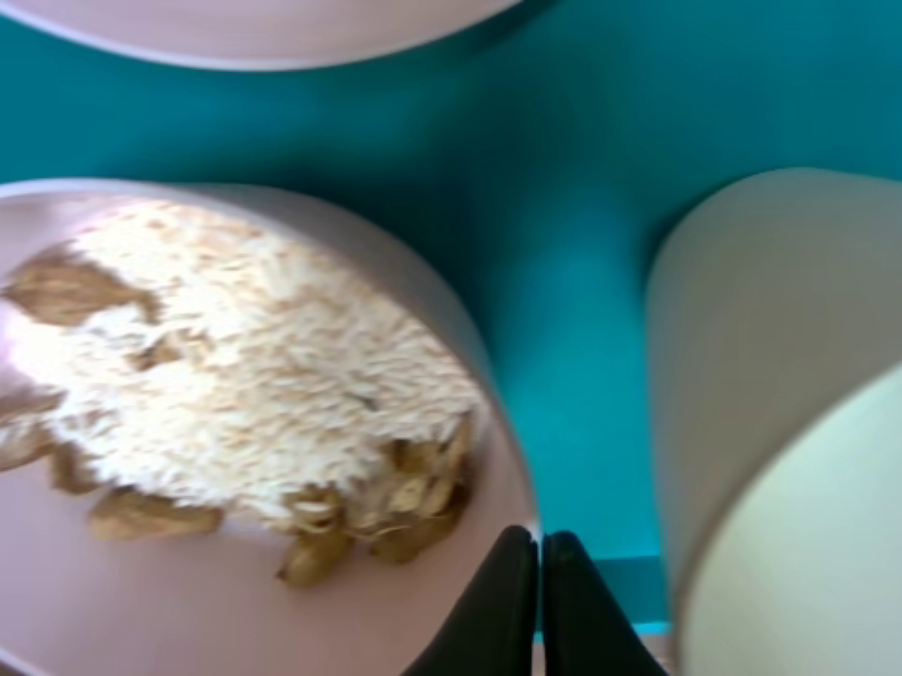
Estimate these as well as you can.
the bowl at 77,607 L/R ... left
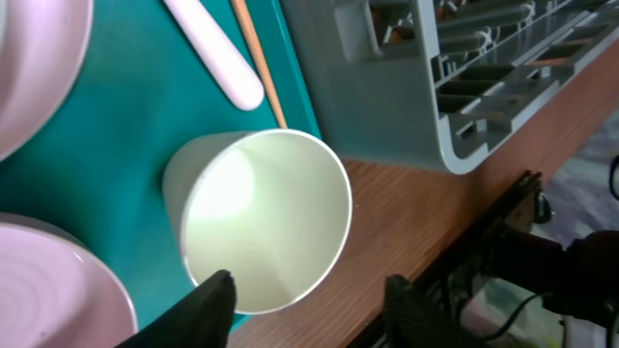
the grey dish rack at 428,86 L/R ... right
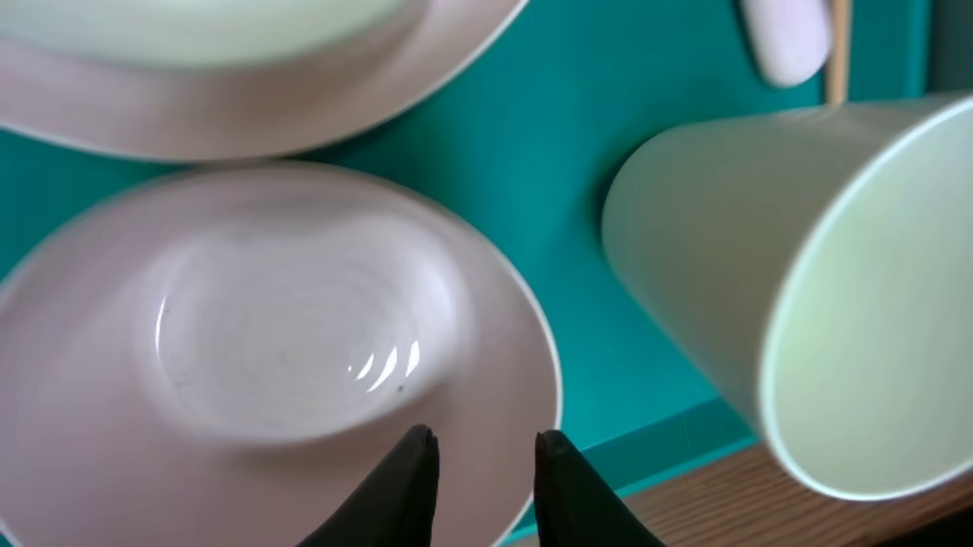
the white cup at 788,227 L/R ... right
